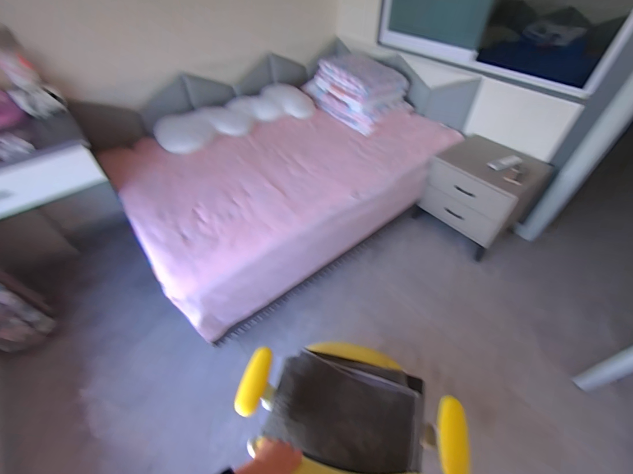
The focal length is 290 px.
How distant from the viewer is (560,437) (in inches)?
44.35

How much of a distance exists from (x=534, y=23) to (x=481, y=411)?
7.751 feet

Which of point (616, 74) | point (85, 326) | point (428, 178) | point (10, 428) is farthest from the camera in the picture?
point (428, 178)

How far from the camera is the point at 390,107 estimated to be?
61.16 inches

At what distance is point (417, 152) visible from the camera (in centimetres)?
150.0

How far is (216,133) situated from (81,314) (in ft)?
3.403

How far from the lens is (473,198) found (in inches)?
55.09

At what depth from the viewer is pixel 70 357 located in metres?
1.153

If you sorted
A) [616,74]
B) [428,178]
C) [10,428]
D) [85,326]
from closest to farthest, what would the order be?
[10,428] → [616,74] → [85,326] → [428,178]

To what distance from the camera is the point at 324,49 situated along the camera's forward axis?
174.7 cm

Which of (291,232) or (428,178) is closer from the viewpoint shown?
(291,232)

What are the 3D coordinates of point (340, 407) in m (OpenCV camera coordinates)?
(0.063, 0.442, 0.758)

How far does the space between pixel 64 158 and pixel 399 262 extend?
1498mm

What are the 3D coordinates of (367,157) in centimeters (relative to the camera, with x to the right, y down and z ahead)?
(25.6, -39.1, 144.7)

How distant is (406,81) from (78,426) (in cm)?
203.3

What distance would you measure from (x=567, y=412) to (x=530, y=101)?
4.221 ft

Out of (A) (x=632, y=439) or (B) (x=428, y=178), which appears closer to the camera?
(A) (x=632, y=439)

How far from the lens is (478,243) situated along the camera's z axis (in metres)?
1.480

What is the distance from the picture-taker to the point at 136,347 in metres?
1.270

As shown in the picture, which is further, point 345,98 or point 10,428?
point 345,98

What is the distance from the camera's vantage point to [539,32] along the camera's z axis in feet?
6.325

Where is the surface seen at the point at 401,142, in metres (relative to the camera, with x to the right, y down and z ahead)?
(0.446, -0.495, 1.526)

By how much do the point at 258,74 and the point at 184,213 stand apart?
95.7cm
